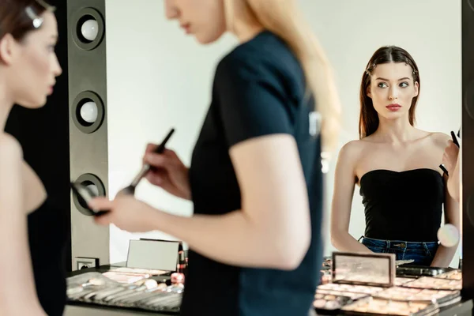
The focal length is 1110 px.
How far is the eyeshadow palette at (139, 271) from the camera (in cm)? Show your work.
Edge pixels: (110, 269), (166, 273)
Real span ~ 13.7 cm
Span in the image = sqrt((166 - 110)**2 + (273 - 269)**2) = 56 px
Depth = focal length * real span / span in the image = 1110 * 13.7 / 56 = 271.6 cm
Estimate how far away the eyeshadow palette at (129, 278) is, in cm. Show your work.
Edge pixels: (102, 273), (149, 277)
Real span ~ 11.0 cm
Span in the image = sqrt((149 - 102)**2 + (277 - 273)**2) = 47 px
Depth = focal length * real span / span in the image = 1110 * 11.0 / 47 = 259.8 cm
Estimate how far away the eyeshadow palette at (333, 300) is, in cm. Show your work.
Edge pixels: (314, 297), (353, 300)
Real span ~ 8.1 cm
Span in the image = sqrt((353 - 314)**2 + (300 - 297)**2) = 39 px
Depth = focal length * real span / span in the image = 1110 * 8.1 / 39 = 230.5 cm
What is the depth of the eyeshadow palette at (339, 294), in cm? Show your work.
Edge pixels: (315, 294), (368, 296)
Real span ~ 11.5 cm
Span in the image = sqrt((368 - 315)**2 + (296 - 294)**2) = 53 px
Depth = focal length * real span / span in the image = 1110 * 11.5 / 53 = 240.8 cm
